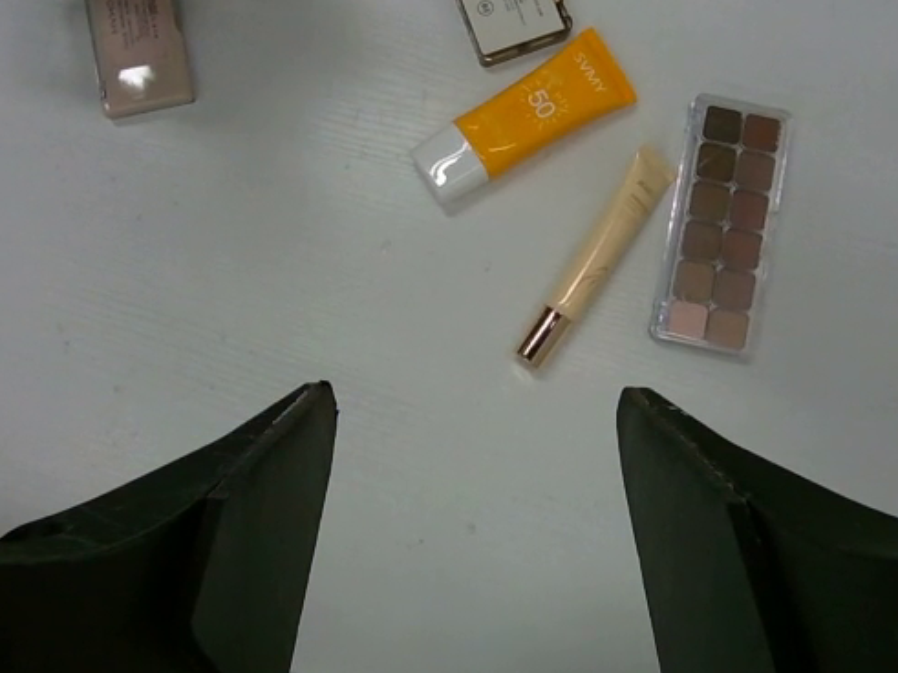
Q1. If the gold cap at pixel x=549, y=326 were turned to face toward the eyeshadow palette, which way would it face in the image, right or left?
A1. Right

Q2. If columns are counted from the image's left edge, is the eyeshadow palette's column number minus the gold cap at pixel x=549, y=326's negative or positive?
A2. Positive

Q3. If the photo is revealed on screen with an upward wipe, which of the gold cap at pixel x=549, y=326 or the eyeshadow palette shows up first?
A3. The gold cap

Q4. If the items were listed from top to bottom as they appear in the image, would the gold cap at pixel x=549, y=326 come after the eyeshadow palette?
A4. Yes

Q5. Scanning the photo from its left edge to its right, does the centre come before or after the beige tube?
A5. Before

